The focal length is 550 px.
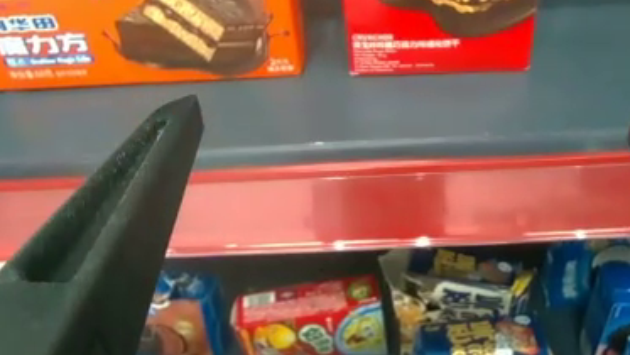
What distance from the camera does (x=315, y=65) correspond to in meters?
0.316

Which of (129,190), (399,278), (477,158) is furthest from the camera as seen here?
(399,278)

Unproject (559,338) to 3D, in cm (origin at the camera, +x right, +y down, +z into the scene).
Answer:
(27.2, 17.9, 59.5)

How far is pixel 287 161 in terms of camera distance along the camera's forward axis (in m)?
0.268

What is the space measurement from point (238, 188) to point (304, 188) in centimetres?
3.1

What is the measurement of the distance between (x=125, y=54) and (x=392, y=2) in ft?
0.485

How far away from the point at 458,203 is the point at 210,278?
419 mm

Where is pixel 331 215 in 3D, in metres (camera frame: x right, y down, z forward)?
(0.009, 0.018, 0.265)

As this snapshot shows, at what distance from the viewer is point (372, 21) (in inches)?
10.95

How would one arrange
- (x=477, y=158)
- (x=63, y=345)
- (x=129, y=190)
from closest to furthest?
1. (x=63, y=345)
2. (x=129, y=190)
3. (x=477, y=158)

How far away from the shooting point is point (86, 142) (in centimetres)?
29.1

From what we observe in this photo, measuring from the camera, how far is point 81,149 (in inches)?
11.31

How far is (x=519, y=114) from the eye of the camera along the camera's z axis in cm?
26.5

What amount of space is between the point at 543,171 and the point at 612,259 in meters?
0.352

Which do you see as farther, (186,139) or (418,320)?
(418,320)

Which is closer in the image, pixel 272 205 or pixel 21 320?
pixel 21 320

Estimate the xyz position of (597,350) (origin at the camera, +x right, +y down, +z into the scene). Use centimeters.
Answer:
(28.4, 17.5, 53.7)

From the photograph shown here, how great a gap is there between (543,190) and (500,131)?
34 millimetres

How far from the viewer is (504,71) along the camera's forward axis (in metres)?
0.292

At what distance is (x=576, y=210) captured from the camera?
24.9cm

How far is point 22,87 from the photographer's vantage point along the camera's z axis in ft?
1.091

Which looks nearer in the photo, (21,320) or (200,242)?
(21,320)

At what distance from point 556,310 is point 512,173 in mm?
439
